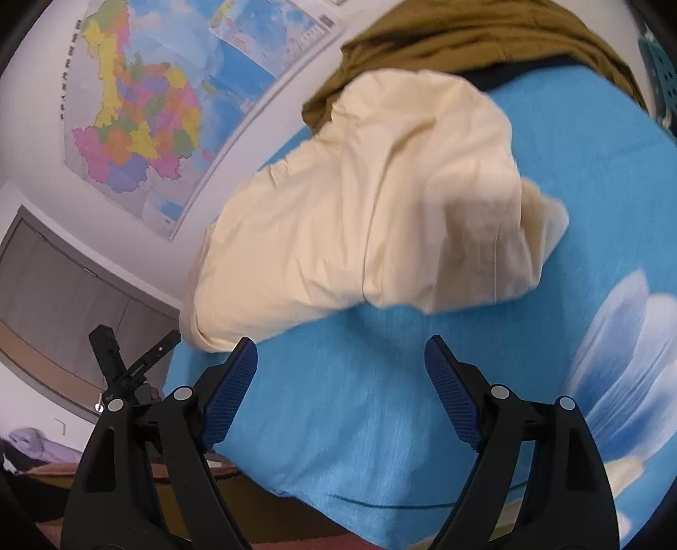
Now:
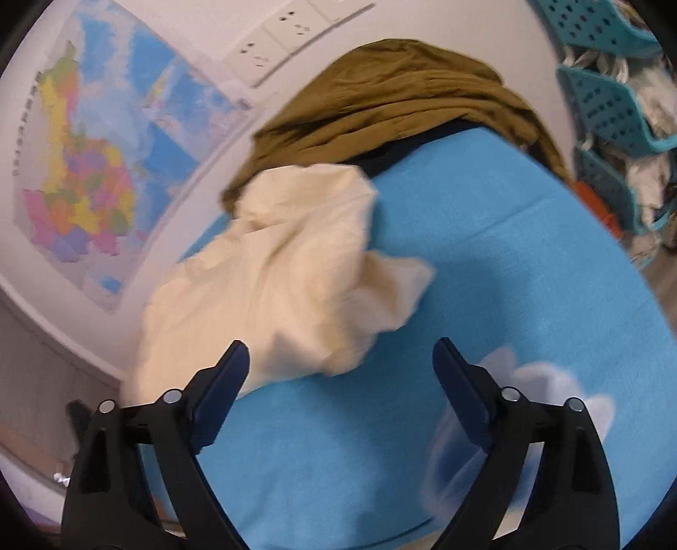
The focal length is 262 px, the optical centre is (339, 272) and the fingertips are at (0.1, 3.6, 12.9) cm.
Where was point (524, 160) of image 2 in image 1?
[634, 106]
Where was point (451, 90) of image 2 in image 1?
[556, 25]
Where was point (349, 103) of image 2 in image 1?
[453, 21]
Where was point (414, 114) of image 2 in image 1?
[522, 41]
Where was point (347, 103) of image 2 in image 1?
[450, 20]
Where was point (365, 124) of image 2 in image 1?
[472, 41]
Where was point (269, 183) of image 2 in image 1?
[373, 84]
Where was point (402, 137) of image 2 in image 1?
[512, 60]
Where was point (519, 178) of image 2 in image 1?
[632, 120]
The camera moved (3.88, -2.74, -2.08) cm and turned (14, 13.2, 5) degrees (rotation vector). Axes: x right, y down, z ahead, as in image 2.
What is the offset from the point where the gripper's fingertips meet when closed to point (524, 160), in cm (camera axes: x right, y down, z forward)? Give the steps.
Match in image 1: (634, 106)
Lens distortion: too large to triangulate
Estimated depth ~ 15.3 cm
Right of the camera ~ 14.5 cm
Down from the camera ~ -8.8 cm
From the fingertips = (right, down, depth) - fingertips = (14.5, -8.8, 15.3) - (0.1, 3.6, 12.9) = (14.4, -12.4, 2.4) cm
If I closed now, would that point be between the fingertips? no
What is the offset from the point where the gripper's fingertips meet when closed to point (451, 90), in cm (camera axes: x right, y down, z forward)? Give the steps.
Match in image 1: (556, 25)
Lens distortion: too large to triangulate
Estimated depth ~ 20.6 cm
Right of the camera ~ 11.6 cm
Down from the camera ~ -19.0 cm
From the fingertips = (right, down, depth) - fingertips = (11.6, -19.0, 20.6) - (0.1, 3.6, 12.9) = (11.5, -22.6, 7.7) cm
If I closed now, would that point be between the fingertips? no
